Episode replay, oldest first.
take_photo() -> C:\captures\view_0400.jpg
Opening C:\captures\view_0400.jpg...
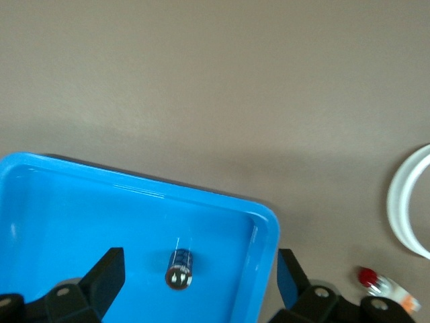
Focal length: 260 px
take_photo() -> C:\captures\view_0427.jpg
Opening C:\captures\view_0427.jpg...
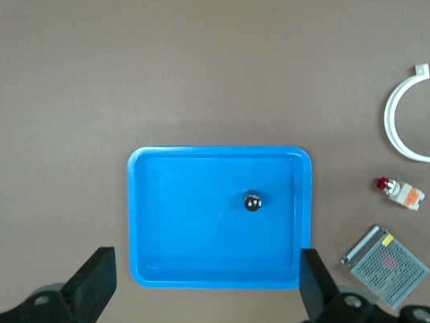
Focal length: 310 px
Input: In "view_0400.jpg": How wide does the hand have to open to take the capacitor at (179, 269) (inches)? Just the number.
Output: 1.1
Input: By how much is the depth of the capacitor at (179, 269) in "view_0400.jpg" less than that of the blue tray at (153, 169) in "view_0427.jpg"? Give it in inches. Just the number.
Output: 12.1
